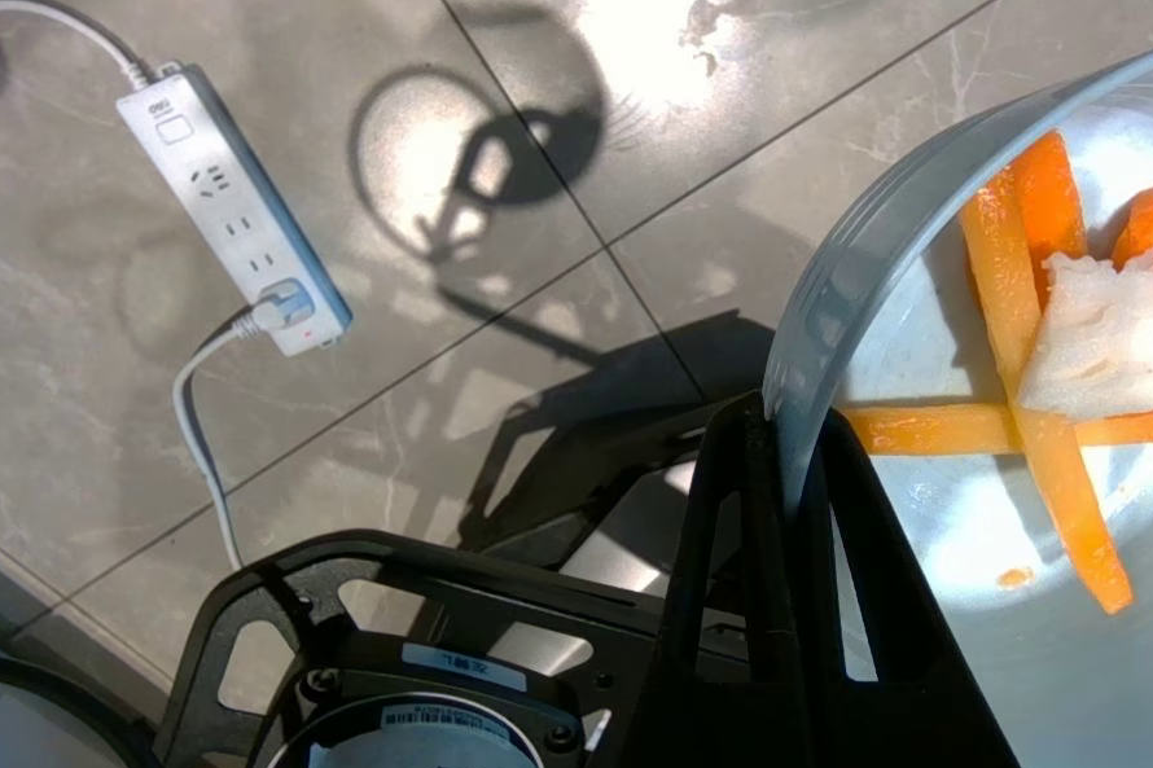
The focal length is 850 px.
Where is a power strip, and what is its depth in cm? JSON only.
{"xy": [182, 126], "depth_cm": 60.1}
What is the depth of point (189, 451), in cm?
73.7
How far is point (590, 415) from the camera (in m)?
0.789
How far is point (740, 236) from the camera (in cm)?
73.8
